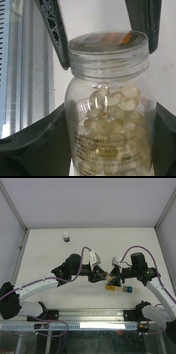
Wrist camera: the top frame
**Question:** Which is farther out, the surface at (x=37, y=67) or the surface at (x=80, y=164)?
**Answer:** My answer is the surface at (x=37, y=67).

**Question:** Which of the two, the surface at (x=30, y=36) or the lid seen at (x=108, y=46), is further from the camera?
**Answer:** The surface at (x=30, y=36), by depth.

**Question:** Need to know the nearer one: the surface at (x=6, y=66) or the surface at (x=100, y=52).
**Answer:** Looks like the surface at (x=100, y=52).

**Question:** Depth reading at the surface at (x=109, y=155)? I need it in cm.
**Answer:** Maybe 10.2 cm.

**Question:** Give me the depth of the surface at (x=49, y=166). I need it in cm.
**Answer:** About 8.8 cm.

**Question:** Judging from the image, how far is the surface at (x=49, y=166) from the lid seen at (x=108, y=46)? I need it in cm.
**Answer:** That's roughly 5.6 cm.

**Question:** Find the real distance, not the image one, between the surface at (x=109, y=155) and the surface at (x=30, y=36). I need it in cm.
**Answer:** About 35.2 cm.

